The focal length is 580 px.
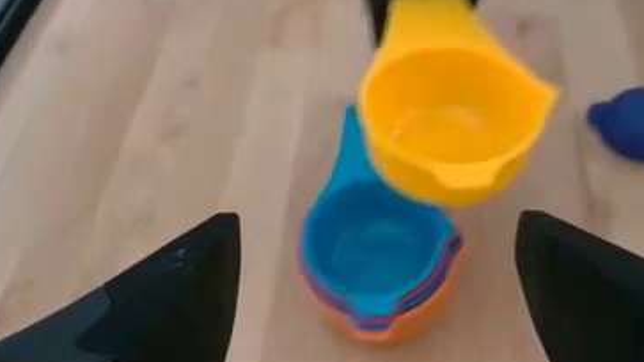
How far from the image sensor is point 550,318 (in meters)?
0.093

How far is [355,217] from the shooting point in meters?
0.326

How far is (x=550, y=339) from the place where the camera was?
0.094 meters

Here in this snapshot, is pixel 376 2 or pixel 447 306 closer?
pixel 376 2

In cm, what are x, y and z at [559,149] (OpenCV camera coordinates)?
(15.4, -2.0, 37.2)

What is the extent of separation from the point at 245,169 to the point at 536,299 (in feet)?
1.070

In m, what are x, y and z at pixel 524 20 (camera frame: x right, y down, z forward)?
(0.157, -0.125, 0.438)

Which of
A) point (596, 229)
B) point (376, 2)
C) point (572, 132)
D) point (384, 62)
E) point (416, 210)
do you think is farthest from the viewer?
point (572, 132)

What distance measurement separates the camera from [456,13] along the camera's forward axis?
0.791ft

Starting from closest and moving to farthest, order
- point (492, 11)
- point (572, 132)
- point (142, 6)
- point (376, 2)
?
1. point (376, 2)
2. point (572, 132)
3. point (492, 11)
4. point (142, 6)

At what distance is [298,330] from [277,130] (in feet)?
0.497

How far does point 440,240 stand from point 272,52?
0.248 m

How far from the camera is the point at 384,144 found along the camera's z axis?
0.199 metres

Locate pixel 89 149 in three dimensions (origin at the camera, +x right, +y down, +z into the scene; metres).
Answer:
(-0.181, -0.024, 0.447)

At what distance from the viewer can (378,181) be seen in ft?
1.022

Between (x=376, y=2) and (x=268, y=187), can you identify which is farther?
(x=268, y=187)

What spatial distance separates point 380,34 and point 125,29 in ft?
1.123

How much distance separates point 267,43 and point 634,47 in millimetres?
281

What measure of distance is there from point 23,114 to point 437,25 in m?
0.391

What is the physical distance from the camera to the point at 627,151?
1.173 ft

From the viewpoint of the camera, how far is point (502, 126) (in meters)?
0.215

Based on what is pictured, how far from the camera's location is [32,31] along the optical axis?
21.42 inches

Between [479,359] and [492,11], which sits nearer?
[479,359]
